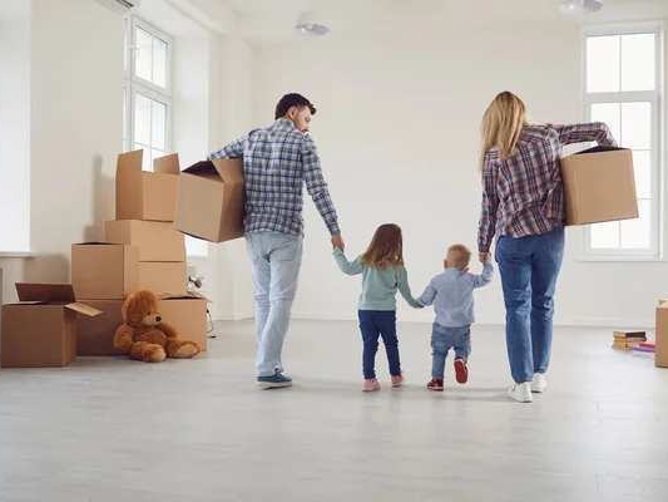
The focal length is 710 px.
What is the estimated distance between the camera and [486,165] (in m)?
2.84

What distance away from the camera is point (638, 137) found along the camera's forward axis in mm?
6445

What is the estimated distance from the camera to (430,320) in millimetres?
6606

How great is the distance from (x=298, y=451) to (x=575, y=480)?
75 centimetres

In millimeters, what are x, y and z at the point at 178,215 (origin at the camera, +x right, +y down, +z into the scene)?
(-659, -151, 3024)

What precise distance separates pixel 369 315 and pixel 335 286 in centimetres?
396

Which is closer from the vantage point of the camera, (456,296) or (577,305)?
(456,296)

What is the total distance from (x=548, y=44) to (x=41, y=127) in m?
4.49

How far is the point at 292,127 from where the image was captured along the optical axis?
308 cm

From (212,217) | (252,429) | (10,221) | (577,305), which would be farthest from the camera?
(577,305)

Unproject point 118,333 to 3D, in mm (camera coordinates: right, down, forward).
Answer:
(-1192, 454, 3953)

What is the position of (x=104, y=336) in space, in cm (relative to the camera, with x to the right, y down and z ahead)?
(-131, 49, 409)

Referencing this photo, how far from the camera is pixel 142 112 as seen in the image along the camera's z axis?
6.13m

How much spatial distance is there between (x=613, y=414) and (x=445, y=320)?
77cm

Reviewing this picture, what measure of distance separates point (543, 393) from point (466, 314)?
453 mm

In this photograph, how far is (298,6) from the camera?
636 cm

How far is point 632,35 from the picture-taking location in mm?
6470

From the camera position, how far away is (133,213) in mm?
4462

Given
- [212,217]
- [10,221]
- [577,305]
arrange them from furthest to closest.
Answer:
[577,305], [10,221], [212,217]

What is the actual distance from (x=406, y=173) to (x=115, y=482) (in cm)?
539

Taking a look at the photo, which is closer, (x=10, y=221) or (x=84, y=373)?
(x=84, y=373)

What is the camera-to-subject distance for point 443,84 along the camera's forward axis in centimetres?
673

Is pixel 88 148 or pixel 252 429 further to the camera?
pixel 88 148
